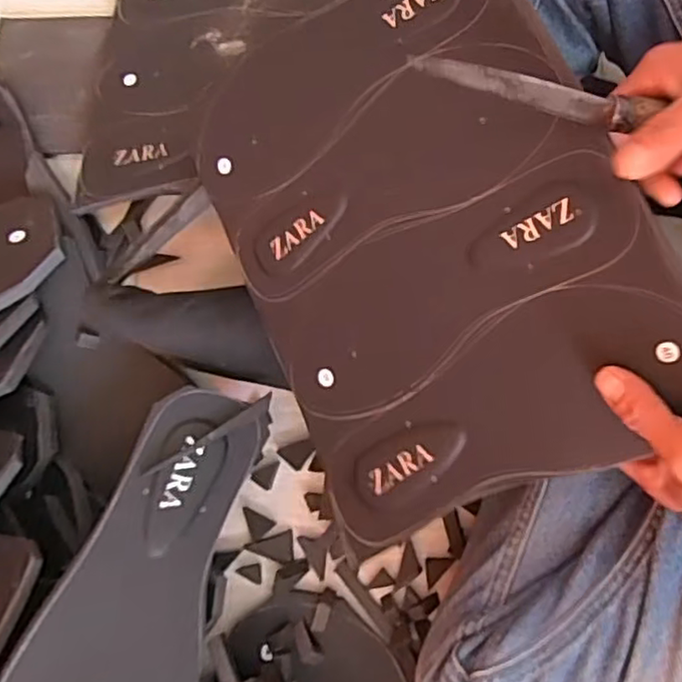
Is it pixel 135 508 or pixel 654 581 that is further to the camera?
pixel 135 508

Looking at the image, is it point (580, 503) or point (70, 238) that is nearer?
point (580, 503)

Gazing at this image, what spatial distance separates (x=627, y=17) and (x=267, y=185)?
27.2cm

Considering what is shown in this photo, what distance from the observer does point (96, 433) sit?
533mm

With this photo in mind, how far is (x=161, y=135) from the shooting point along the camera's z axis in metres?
0.535

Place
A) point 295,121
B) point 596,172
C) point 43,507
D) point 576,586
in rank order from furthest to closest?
point 43,507 → point 295,121 → point 576,586 → point 596,172

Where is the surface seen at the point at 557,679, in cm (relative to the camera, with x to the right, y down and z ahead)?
(11.6, 17.1, 33.9)

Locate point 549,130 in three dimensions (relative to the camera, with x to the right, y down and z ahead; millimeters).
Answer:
(120, -121, 329)

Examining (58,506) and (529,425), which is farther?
(58,506)

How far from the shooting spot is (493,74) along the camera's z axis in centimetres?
29.0

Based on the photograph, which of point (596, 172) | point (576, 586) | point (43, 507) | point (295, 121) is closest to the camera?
point (596, 172)

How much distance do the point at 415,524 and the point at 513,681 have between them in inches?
3.78

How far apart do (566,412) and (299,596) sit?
0.839 feet

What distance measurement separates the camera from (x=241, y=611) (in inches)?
19.92

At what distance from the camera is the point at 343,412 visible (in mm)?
429

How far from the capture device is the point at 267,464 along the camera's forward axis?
523mm

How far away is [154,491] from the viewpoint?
1.489 feet

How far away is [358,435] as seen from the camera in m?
0.422

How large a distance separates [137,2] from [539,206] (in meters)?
0.441

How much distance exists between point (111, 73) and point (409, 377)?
1.276ft

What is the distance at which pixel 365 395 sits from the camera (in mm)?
419

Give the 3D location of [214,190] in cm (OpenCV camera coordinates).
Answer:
(-8.6, -11.4, 47.6)

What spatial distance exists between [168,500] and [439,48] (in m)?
0.335
